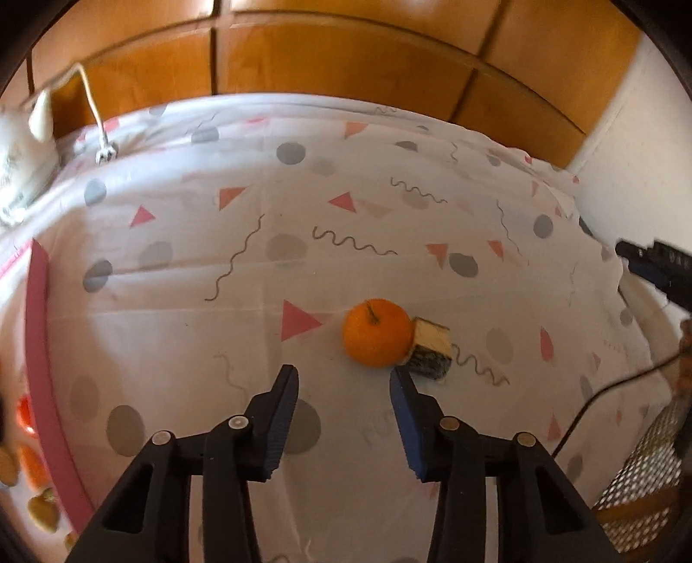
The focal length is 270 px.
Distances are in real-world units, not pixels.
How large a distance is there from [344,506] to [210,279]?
0.162 meters

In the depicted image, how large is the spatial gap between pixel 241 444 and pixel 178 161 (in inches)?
10.39

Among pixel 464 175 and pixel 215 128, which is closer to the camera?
pixel 215 128

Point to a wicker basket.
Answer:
[644,485]

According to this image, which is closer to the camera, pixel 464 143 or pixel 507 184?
pixel 507 184

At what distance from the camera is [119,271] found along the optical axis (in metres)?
0.147

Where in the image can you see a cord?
(93, 108)

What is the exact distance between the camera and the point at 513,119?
338 mm

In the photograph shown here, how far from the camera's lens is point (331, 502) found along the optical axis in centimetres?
11.1

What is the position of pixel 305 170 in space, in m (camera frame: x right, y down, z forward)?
(-0.038, -0.130, 0.240)

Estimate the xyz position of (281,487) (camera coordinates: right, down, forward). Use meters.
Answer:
(-0.032, 0.096, 0.111)

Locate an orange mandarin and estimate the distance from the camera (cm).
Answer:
[375,332], 13.6 cm

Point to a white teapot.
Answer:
(21,147)

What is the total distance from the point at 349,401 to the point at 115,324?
0.535 ft

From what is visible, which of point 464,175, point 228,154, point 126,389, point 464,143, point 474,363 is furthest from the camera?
point 464,143

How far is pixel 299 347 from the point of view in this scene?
0.154 meters

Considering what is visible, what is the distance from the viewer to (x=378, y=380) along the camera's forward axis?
0.154m

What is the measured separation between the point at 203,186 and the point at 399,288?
19.6 cm

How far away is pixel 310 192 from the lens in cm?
22.7

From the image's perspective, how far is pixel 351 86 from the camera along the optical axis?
298mm

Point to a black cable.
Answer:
[588, 404]

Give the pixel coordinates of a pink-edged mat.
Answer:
[41, 347]

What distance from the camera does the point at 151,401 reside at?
0.115 m
